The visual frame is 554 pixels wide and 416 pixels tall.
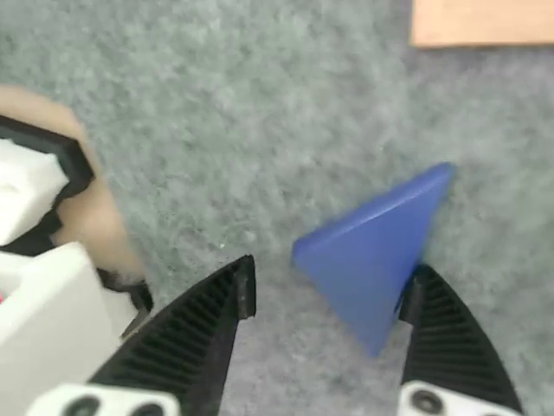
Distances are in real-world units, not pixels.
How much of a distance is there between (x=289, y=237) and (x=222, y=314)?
33mm

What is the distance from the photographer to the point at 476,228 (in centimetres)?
11.0

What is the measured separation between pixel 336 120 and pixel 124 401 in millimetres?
78

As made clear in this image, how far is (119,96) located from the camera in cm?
10.9

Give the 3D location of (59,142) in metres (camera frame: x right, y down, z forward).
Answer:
(-0.061, -0.017, 0.113)

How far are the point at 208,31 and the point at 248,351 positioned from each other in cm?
10.8

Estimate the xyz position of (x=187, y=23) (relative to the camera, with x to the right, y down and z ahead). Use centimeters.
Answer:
(-2.1, -4.4, 9.8)

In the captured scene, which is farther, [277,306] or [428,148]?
[277,306]

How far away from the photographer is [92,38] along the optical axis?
4.06 inches

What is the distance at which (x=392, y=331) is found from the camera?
0.429 feet

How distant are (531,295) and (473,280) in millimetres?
18

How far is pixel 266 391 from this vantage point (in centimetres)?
15.4

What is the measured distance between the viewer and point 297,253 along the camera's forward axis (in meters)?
0.116

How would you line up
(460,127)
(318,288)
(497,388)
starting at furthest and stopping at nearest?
(318,288) > (460,127) > (497,388)

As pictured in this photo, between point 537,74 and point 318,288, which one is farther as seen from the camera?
point 318,288

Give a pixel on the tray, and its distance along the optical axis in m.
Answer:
(479, 22), 0.079 m

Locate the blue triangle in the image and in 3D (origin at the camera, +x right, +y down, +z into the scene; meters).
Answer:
(373,252), at (0.029, 0.014, 0.112)

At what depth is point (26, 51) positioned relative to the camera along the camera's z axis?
0.354ft

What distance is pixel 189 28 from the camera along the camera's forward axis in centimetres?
9.8
